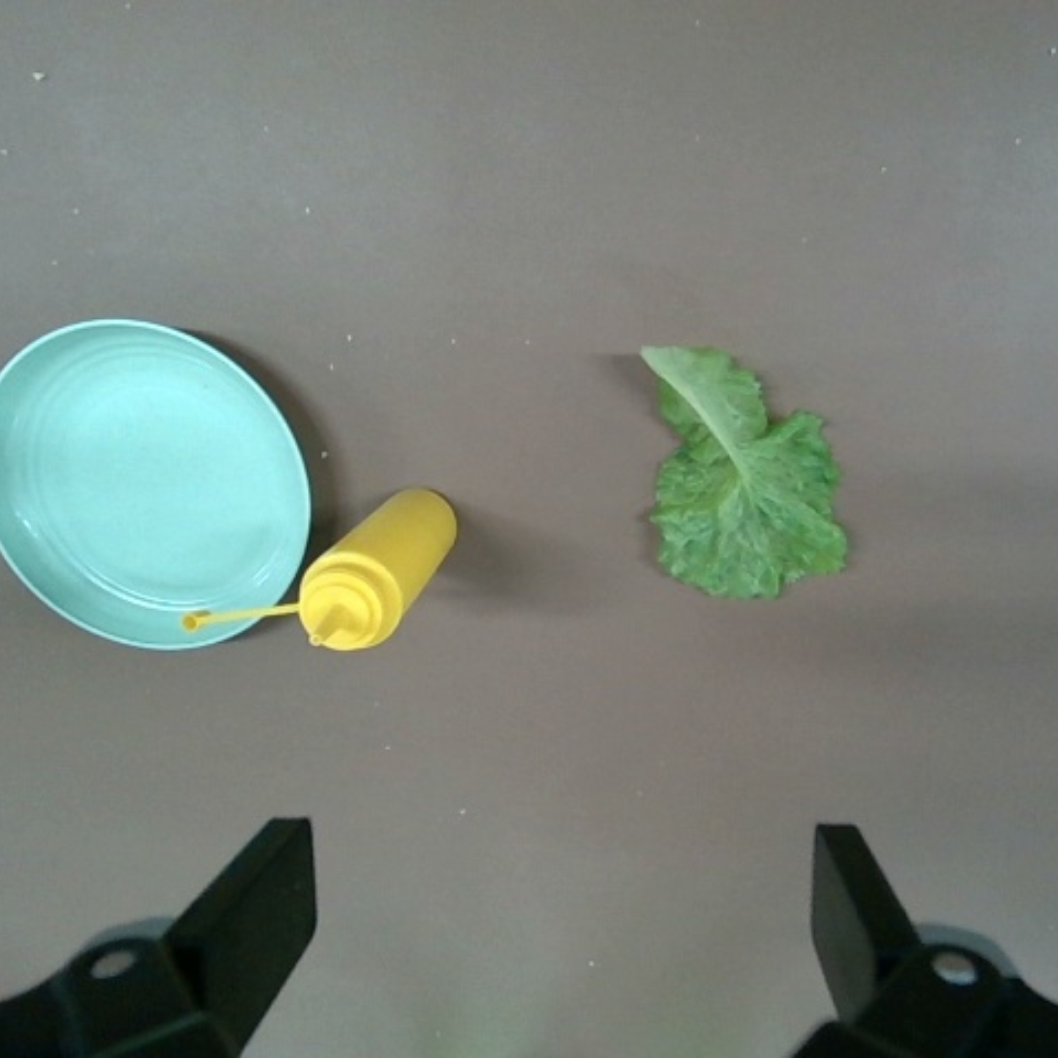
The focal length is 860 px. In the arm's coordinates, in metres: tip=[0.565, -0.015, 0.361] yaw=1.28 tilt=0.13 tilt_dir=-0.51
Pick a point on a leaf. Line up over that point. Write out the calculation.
Leaf: at (741, 512)
Going straight down, the gripper lands at: (619, 485)
Error right in the picture ~ 0.072 m
Error up in the picture ~ -0.014 m
Picture right, in the arm's axes = (cos(yaw), sin(yaw)) = (cos(1.28), sin(1.28)) = (0.287, 0.958)
Picture up, in the arm's axes = (-sin(yaw), cos(yaw)) = (-0.958, 0.287)
Move = error right * picture right + error up * picture up = 0.072 * (0.287, 0.958) + (-0.014) * (-0.958, 0.287) = (0.034, 0.065) m
New position = tip + move = (0.565, -0.015) + (0.034, 0.065) = (0.599, 0.050) m
Length of the move = sqrt(0.034**2 + 0.065**2) = 0.073 m
Already lined up (within 0.02 m)? 0.073 >= 0.02, so no
